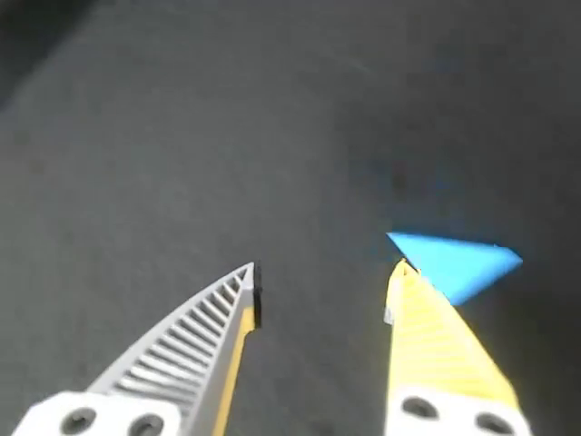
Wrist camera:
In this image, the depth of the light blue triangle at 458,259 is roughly 16.2 centimeters.
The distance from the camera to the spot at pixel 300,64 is 18.6 centimeters.
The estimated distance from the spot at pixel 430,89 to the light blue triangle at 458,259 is 6.9 centimeters.
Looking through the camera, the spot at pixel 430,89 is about 16.9 centimeters away.
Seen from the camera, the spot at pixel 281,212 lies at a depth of 18.8 centimeters.
